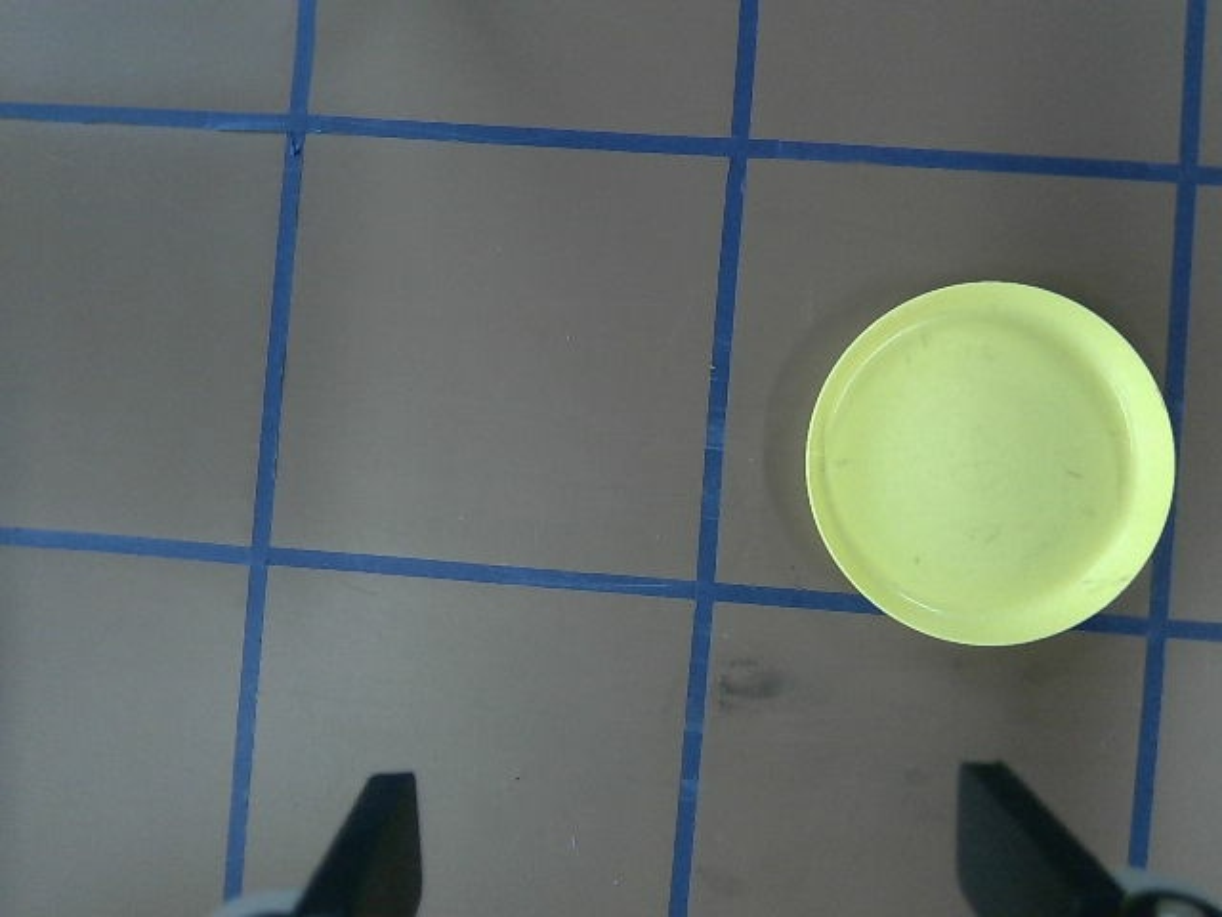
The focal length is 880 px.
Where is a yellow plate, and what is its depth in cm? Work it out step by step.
Position in the image: (990, 463)
Opposite edges: (806, 464), (1175, 464)
Size in pixels = 1175 − 806 = 369 px
Real size ≈ 18.5 cm
Depth = focal length × real size / size in pixels = 880 × 18.5 / 369 = 44.1 cm
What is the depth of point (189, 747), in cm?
48.5
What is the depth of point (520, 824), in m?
0.477
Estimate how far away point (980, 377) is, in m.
0.463
